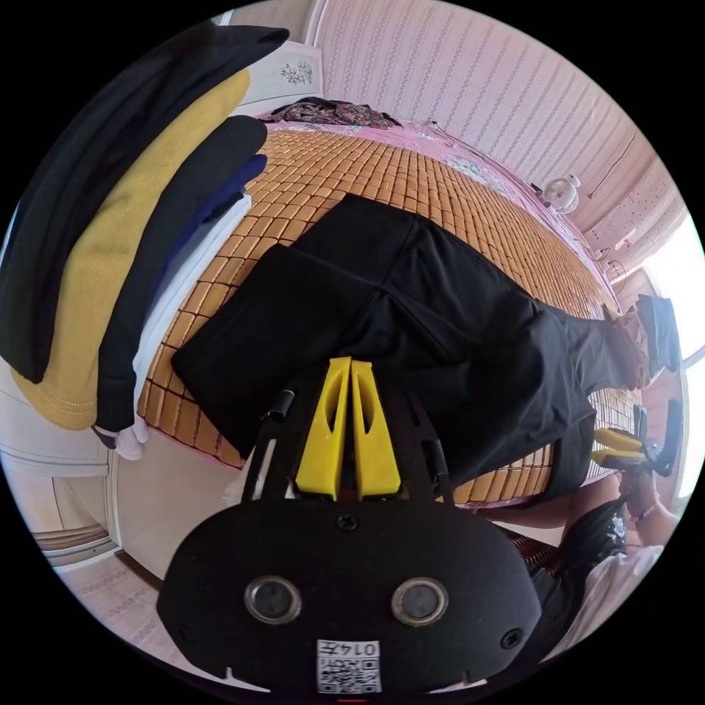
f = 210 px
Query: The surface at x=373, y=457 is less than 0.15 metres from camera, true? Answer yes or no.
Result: Yes
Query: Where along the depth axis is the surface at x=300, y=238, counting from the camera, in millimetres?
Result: 232 millimetres
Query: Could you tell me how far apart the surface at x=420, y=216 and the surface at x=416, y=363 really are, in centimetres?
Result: 24.9 centimetres
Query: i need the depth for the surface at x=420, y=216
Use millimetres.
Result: 277 millimetres
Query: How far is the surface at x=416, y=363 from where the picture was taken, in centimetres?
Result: 20.3 centimetres
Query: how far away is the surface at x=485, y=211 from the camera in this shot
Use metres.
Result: 0.392 metres
